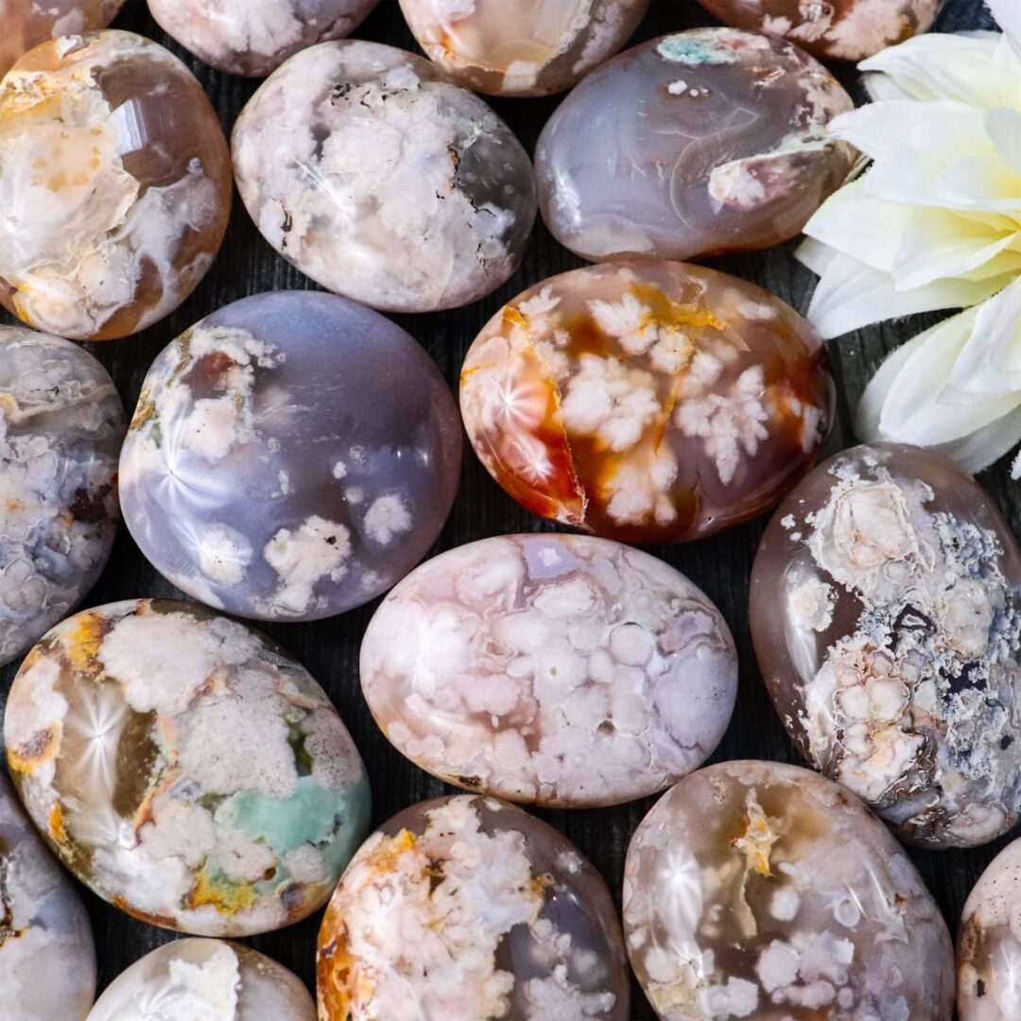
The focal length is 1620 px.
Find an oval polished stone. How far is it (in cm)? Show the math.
Location: (551, 670)
Edge pixels: (361, 654), (735, 685)
Span in pixels = sqrt((735 - 361)^2 + (685 - 654)^2) = 375 px
Physical span ≈ 6.1 cm
Distance = focal length * physical span / span in pixels = 1620 * 6.1 / 375 = 26.4 cm
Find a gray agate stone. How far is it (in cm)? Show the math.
Location: (289, 457)
Edge pixels: (136, 539), (439, 377)
Span in pixels = sqrt((439 - 136)^2 + (539 - 377)^2) = 344 px
Physical span ≈ 5.8 cm
Distance = focal length * physical span / span in pixels = 1620 * 5.8 / 344 = 27.3 cm
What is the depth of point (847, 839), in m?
0.26
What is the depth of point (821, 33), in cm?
29.3
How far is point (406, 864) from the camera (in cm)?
25.9
